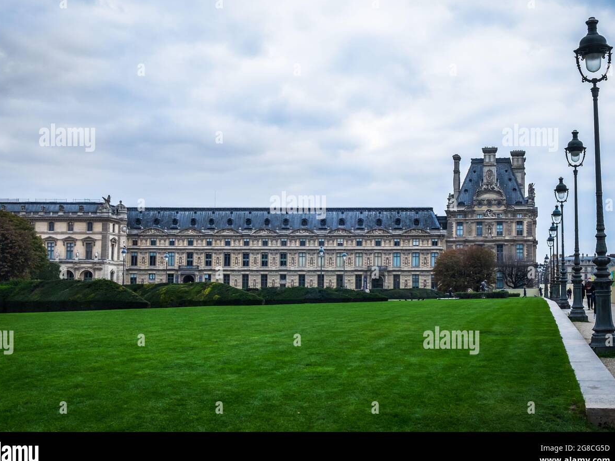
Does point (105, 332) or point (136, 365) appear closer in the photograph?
point (136, 365)

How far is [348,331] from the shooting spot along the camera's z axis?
19508 mm

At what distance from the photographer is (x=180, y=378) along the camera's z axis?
11401mm

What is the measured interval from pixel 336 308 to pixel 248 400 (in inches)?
1107

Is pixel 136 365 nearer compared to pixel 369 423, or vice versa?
pixel 369 423

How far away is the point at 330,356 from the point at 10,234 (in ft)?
185

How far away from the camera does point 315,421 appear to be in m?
8.64

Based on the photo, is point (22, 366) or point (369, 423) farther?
point (22, 366)

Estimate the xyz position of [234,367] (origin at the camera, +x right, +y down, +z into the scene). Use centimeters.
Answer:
(-140, 263, 1248)

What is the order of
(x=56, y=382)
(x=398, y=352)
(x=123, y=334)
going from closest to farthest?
(x=56, y=382)
(x=398, y=352)
(x=123, y=334)

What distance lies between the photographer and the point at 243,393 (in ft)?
33.5

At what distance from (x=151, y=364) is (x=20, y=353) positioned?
374 centimetres

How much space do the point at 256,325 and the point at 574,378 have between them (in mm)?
12807

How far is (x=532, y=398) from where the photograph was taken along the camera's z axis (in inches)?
393

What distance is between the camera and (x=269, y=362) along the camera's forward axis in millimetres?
13040

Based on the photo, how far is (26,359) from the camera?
1361 cm

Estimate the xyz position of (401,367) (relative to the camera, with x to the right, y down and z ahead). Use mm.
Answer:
(1794, 2632, 12500)

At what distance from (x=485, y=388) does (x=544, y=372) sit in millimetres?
2100

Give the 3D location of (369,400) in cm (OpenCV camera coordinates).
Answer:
(92, 254, 972)

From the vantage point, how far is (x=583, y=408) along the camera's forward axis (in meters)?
9.39

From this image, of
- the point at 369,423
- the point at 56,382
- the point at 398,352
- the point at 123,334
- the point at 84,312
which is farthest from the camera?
the point at 84,312

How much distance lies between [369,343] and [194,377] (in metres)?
5.94
